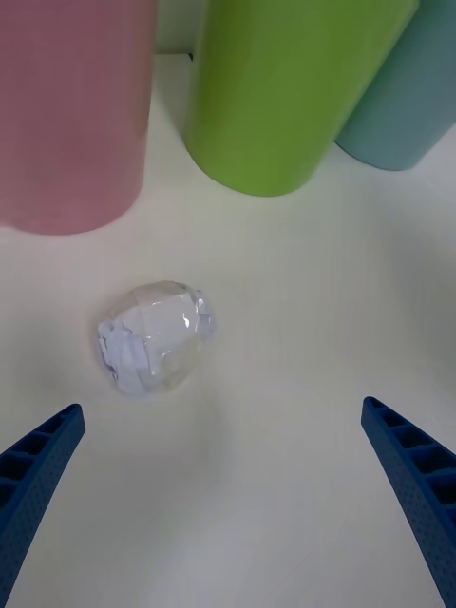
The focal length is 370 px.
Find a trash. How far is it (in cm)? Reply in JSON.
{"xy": [156, 335], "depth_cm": 21.9}
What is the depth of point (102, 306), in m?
0.287
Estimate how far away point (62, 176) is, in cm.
25.3
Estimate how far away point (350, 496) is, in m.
0.263
